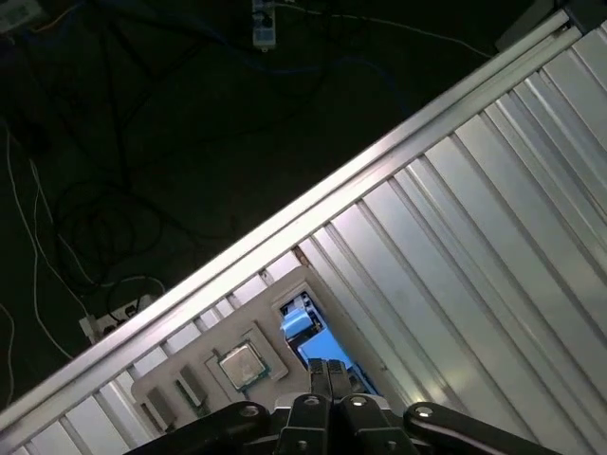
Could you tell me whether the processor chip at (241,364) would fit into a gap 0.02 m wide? No
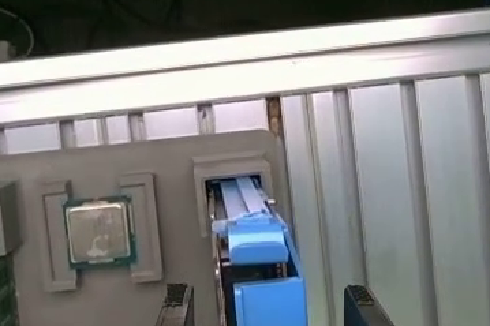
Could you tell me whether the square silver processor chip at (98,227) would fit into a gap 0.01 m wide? No
